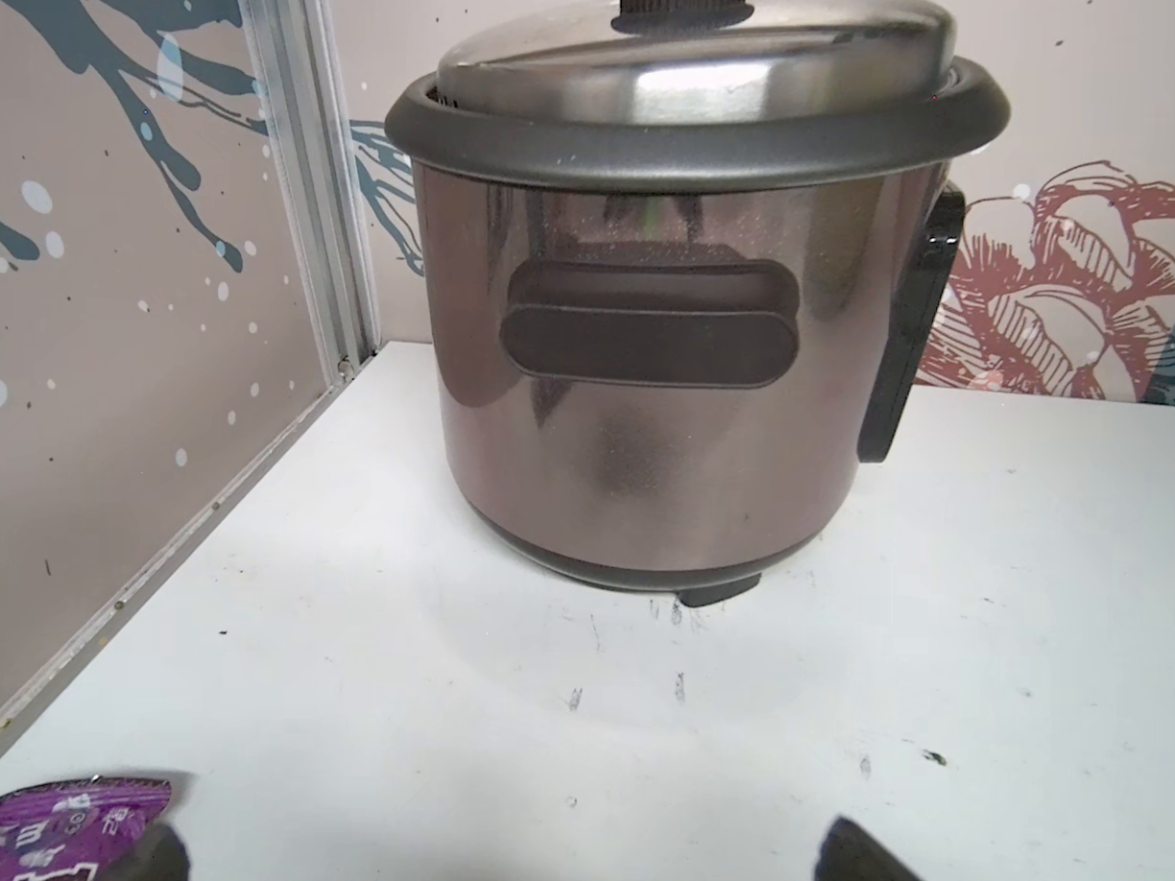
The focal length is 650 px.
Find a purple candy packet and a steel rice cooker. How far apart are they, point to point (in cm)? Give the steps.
Purple candy packet: pixel (53, 833), depth ≈ 20.0 cm
Steel rice cooker: pixel (693, 213), depth ≈ 17.0 cm
Gap across the image ≈ 25.2 cm
Depth gap = 20.0 − 17.0 = 3.0 cm
Distance = √(gap across the image² + depth gap²) = √(25.2² + 3.0²) = 25.4 cm
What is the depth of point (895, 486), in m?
0.330
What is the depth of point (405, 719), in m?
0.243
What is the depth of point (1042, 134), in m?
0.363
